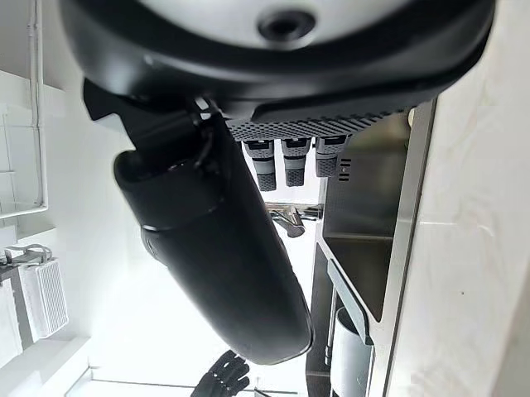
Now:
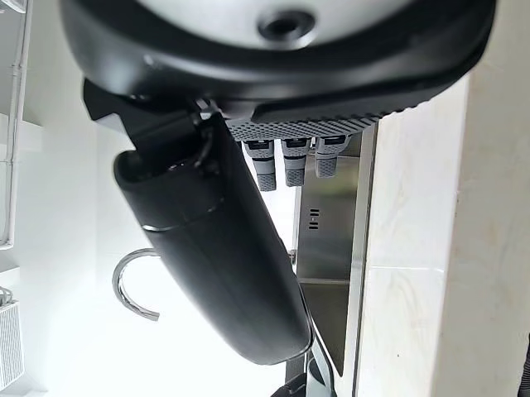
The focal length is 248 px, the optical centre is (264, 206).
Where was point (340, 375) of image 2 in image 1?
[378, 321]
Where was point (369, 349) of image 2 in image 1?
[419, 292]
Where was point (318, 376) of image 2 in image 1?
[349, 324]
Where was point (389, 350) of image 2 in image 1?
[449, 289]
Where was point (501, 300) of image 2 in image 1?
out of view
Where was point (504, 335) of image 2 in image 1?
out of view
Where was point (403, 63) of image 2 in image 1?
on the gripper
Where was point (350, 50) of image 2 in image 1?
on the gripper
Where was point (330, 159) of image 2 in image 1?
on the gripper
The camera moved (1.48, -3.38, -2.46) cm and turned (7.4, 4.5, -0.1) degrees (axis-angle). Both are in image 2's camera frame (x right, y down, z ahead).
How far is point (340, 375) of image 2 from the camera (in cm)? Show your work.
In image 1: (378, 321)
Lens distortion: small
With the camera's turn undone = (378, 321) rotated by (-7.4, -4.5, 0.1) degrees = (362, 358)
Disparity in x = 362 − 340 = 22 px
Pixels from centre = 362 − 264 = 98 px
Depth = (focal length × move right − pixels from centre × move ahead) / disparity = (248 × 1.48 − 98 × (-2.46)) / 22 = (367.04 − (-241.08)) / 22 = 608.12 / 22 = 27.6 cm
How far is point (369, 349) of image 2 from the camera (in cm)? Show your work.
In image 1: (419, 292)
Lens distortion: small
With the camera's turn undone = (419, 292) rotated by (-7.4, -4.5, 0.1) degrees = (400, 325)
Disparity in x = 400 − 369 = 31 px
Pixels from centre = 400 − 264 = 136 px
Depth = (focal length × move right − pixels from centre × move ahead) / disparity = (248 × 1.48 − 136 × (-2.46)) / 31 = (367.04 − (-334.56)) / 31 = 701.6 / 31 = 22.6 cm
